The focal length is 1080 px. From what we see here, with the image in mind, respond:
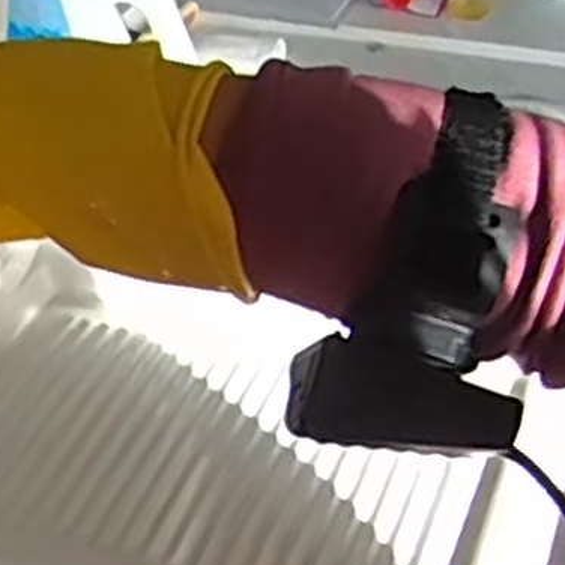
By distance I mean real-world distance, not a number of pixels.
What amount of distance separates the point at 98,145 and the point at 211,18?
2.890ft

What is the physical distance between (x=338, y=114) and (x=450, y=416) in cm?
10.0

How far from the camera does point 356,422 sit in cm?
33.9

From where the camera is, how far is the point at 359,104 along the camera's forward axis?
33.0 cm

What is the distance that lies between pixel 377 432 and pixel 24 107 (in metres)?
0.148

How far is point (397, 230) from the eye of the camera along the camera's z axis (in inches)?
13.15

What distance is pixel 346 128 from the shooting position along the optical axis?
13.02 inches

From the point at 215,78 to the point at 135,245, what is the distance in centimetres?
5.9

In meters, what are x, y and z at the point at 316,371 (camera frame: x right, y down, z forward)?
(0.010, 0.027, 0.332)

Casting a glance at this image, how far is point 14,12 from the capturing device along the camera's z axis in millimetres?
867

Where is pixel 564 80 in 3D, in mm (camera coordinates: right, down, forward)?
(280, -201, 1081)

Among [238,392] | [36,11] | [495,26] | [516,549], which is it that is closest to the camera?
[516,549]

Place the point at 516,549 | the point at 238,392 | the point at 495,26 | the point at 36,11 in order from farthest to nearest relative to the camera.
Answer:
1. the point at 495,26
2. the point at 36,11
3. the point at 238,392
4. the point at 516,549

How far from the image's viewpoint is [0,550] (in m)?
0.713

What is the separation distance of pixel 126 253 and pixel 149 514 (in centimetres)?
46.0

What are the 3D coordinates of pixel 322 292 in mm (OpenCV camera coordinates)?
(13, 3, 356)

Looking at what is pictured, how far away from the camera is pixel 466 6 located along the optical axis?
3.756 ft

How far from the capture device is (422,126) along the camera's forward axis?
32.6 centimetres

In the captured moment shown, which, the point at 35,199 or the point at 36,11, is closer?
the point at 35,199

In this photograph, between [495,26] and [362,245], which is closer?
[362,245]

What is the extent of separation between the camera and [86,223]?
33.7 centimetres

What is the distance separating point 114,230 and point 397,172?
0.294 ft

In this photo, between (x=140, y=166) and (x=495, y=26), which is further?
(x=495, y=26)
